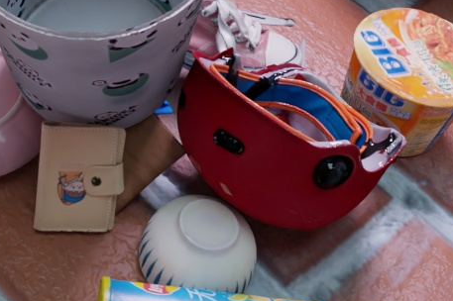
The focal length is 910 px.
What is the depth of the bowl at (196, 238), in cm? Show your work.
Edge pixels: (139, 246), (256, 246)
Actual span: about 11.5 cm
Span in pixels = 256 - 139 = 117 px
Distance = focal length * actual span / span in pixels = 910 * 11.5 / 117 = 89.4 cm
